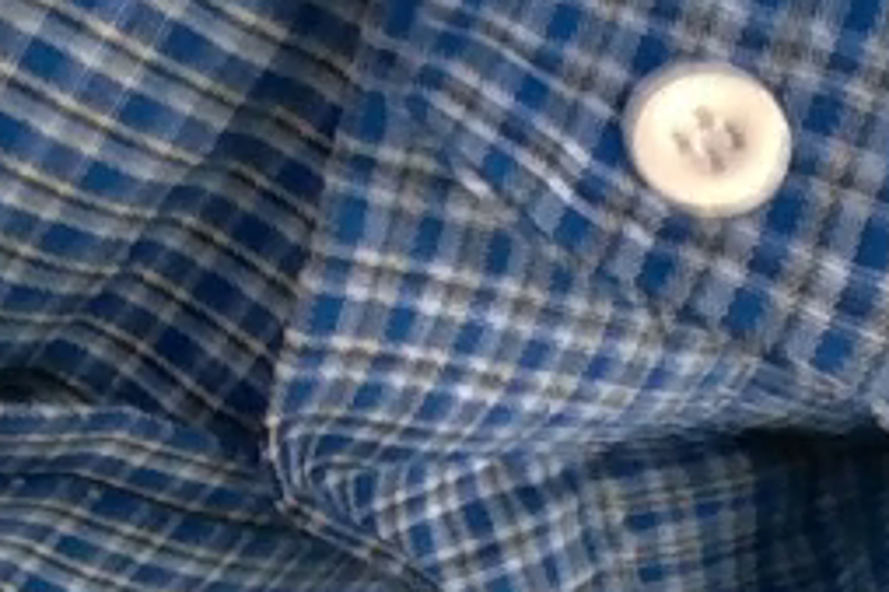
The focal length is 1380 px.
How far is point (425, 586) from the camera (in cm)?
15.4
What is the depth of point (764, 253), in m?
0.134
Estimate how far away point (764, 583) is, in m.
0.178
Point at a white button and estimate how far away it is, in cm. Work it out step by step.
Position in the image: (705, 145)
Edge pixels: (638, 89), (778, 188)
Apparent size = sqrt((778 - 638)**2 + (188 - 89)**2) = 171 px
Actual size ~ 1.6 cm
Distance = focal length * actual size / apparent size = 1380 * 1.6 / 171 = 12.9 cm
